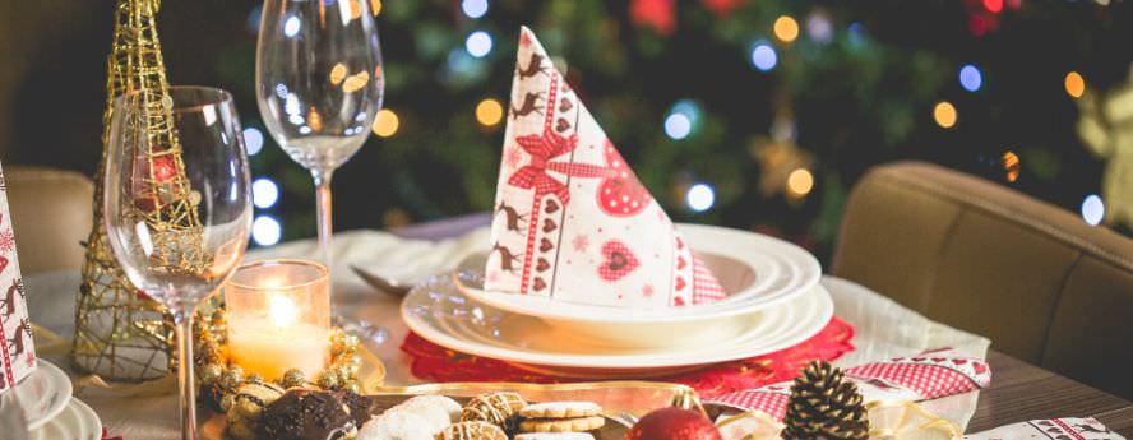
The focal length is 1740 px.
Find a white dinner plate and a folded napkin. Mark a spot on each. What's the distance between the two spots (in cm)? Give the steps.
White dinner plate: at (588, 352), depth ≈ 111.5 cm
Folded napkin: at (579, 208), depth ≈ 111.4 cm
Offset in the image plane ≈ 9.3 cm
Depth offset = 111.5 − 111.4 = 0.1 cm
Straight-line distance = √(offset in the image plane² + depth offset²) = √(9.3² + 0.1²) = 9.3 cm
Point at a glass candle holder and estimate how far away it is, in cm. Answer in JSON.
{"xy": [280, 318], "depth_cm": 107.3}
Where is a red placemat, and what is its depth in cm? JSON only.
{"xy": [699, 378], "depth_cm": 110.2}
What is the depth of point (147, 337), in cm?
112.8
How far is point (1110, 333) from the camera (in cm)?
126.9
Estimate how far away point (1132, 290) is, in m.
1.254
